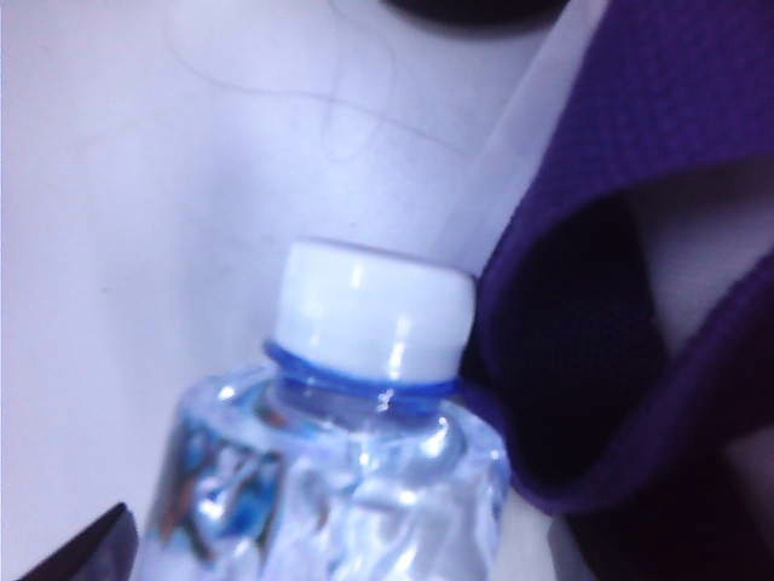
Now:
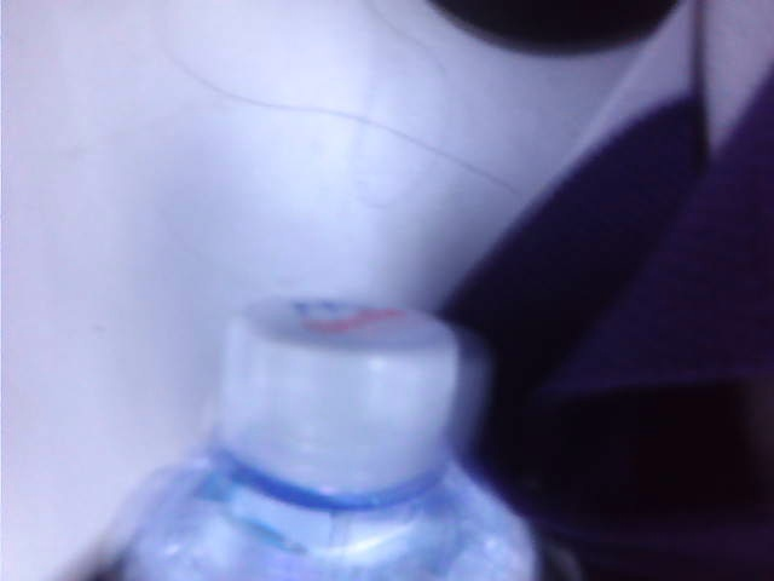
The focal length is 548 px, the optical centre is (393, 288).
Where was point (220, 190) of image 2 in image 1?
[213, 164]
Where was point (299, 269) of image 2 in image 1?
[280, 227]
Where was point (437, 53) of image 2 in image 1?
[388, 42]
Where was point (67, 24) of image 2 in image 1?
[87, 35]
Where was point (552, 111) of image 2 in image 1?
[483, 83]
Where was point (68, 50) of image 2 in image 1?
[87, 56]
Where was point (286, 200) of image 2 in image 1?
[268, 169]
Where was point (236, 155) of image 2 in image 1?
[226, 134]
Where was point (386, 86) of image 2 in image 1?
[348, 70]
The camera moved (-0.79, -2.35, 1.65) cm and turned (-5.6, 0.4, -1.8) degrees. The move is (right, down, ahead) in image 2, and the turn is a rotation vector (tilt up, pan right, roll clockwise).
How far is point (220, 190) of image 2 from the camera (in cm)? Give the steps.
In image 1: (213, 164)
Lens distortion: small
With the camera's turn undone = (213, 164) rotated by (5.6, -0.4, 1.8) degrees = (209, 100)
Shift in y = 100 - 190 = -90 px
Pixels from centre = 100 - 288 = -188 px
Depth = (focal length * move down - pixels from centre * move ahead) / shift = (548 * (-2.35) - (-188) * 1.65) / (-90) = (-1287.8 - (-310.2)) / (-90) = -977.6 / (-90) = 10.9 cm
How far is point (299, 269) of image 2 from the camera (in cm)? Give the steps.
In image 1: (280, 227)
Lens distortion: small
With the camera's turn undone = (280, 227) rotated by (5.6, -0.4, 1.8) degrees = (277, 168)
Shift in y = 168 - 269 = -101 px
Pixels from centre = 168 - 288 = -120 px
Depth = (focal length * move down - pixels from centre * move ahead) / shift = (548 * (-2.35) - (-120) * 1.65) / (-101) = (-1287.8 - (-198)) / (-101) = -1089.8 / (-101) = 10.8 cm
